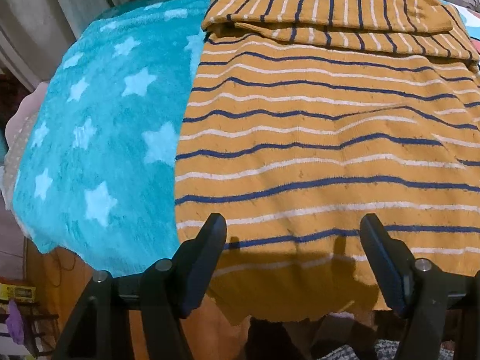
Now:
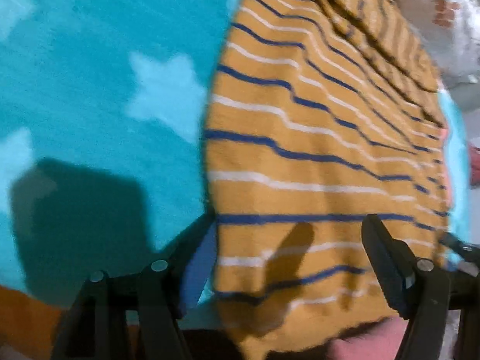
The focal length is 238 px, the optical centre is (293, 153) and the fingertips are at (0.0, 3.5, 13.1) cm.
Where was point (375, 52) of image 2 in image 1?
[335, 34]
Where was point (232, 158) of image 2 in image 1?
[183, 167]
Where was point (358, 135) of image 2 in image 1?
[303, 118]
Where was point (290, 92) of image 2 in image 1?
[223, 114]
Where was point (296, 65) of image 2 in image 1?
[226, 95]
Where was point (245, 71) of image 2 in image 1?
[195, 115]
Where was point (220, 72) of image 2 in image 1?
[182, 123]
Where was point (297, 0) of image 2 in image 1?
[240, 42]
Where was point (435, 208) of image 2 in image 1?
out of view
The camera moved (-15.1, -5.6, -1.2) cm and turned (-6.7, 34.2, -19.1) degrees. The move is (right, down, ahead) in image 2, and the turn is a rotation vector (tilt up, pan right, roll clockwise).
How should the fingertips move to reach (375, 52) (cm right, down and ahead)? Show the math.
Same point in image 1: (335, 34)
Lens distortion: significant, but it mostly cancels in the depth
Without the rotation = (335, 34) rotated by (6.7, -34.2, 19.1) degrees = (235, -9)
Shift in x = 235 − 375 = -140 px
Pixels from centre = 235 − 293 = -58 px
Depth = (focal length × move right − pixels from centre × move ahead) / shift = (238 × (-15.1) − (-58) × (-1.2)) / (-140) = (-3593.8 − 69.6) / (-140) = -3663.4 / (-140) = 26.2 cm
Right of the camera ≈ 10.1 cm
Down from the camera ≈ -12.4 cm
Offset = (right, down, depth) − fingertips = (10.1, -12.4, 26.2) − (0.0, 3.5, 13.1) = (10.1, -15.9, 13.1) cm
Between the fingers? no
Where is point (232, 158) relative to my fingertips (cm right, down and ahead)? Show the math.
Same point in image 1: (183, 167)
Lens distortion: small
Without the rotation = (183, 167) rotated by (6.7, -34.2, 19.1) degrees = (-94, 36)
Shift in x = -94 − 232 = -326 px
Pixels from centre = -94 − 293 = -387 px
Depth = (focal length × move right − pixels from centre × move ahead) / shift = (238 × (-15.1) − (-387) × (-1.2)) / (-326) = (-3593.8 − 464.4) / (-326) = -4058.2 / (-326) = 12.4 cm
Right of the camera = (x − centre x) × depth / focal length = (232 − 293) × 12.4 / 238 = -3.2 cm
Down from the camera = (y − centre y) × depth / focal length = (158 − 153) × 12.4 / 238 = 0.3 cm
Offset = (right, down, depth) − fingertips = (-3.2, 0.3, 12.4) − (0.0, 3.5, 13.1) = (-3.2, -3.2, -0.7) cm
Between the fingers? no
